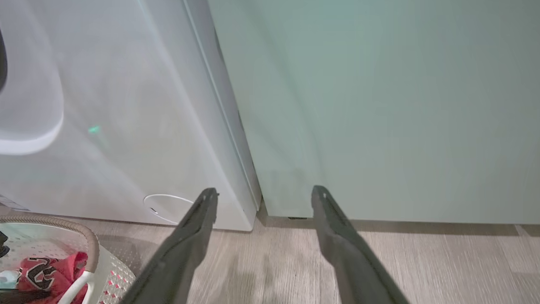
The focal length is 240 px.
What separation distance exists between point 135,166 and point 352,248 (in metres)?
0.28

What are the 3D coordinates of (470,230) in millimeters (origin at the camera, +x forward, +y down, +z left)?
(390, 132, -337)

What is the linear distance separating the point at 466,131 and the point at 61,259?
0.57 m

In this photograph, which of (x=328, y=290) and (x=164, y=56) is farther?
(x=328, y=290)

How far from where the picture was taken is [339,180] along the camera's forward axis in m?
0.26

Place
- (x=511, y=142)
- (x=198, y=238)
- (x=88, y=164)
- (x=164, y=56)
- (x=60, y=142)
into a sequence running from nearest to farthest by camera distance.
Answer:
1. (x=198, y=238)
2. (x=164, y=56)
3. (x=511, y=142)
4. (x=60, y=142)
5. (x=88, y=164)

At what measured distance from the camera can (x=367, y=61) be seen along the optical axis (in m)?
0.16

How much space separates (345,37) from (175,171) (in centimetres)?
22.8

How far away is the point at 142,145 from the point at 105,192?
17.7 cm

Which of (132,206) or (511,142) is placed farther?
(132,206)

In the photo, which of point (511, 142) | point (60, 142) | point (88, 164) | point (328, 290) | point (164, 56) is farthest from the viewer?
point (328, 290)

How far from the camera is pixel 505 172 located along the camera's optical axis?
226mm

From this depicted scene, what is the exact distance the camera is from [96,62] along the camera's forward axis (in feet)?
0.56

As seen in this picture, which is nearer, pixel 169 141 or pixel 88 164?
pixel 169 141

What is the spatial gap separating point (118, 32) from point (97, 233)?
47.7 cm

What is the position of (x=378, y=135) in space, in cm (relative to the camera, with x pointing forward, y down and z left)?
(20.5, -1.4, -9.4)

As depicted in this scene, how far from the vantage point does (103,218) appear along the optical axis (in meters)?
0.45

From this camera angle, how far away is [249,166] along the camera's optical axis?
0.29 m

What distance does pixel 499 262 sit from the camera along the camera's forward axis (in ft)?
1.15

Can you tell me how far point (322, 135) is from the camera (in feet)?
0.69

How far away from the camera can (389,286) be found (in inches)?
2.44

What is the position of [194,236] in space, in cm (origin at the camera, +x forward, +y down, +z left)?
(7.6, 2.8, 2.5)

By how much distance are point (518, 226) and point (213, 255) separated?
1.716 feet
